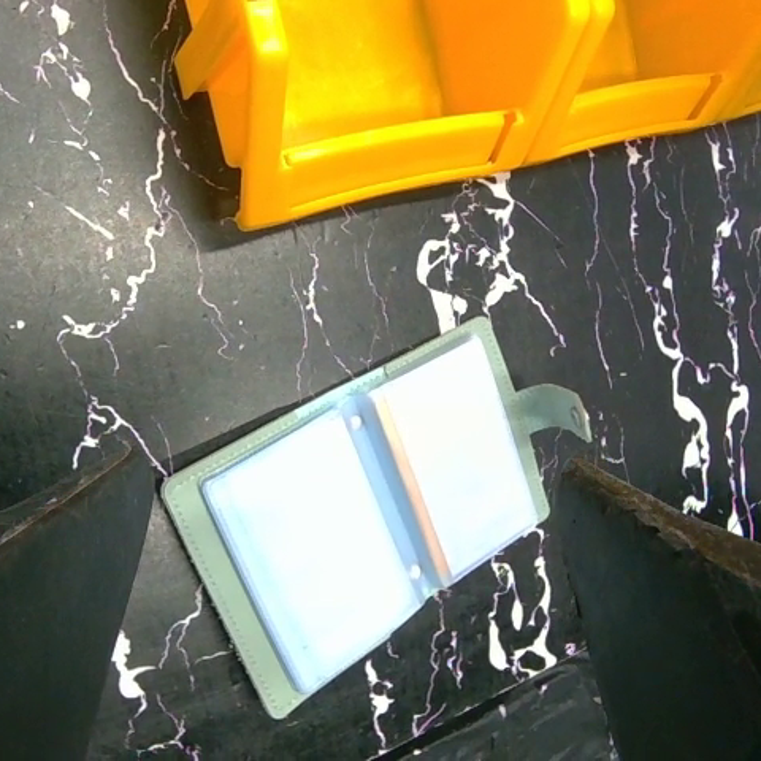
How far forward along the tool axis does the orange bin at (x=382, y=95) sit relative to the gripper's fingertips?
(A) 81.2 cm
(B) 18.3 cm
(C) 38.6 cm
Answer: B
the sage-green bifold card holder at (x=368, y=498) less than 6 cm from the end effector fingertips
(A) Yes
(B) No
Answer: B
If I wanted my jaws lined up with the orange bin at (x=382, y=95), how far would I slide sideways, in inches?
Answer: 0.5 in to the right.
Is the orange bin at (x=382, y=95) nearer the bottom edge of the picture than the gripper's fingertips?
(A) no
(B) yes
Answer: A
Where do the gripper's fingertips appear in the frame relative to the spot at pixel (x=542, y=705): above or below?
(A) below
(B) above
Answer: B
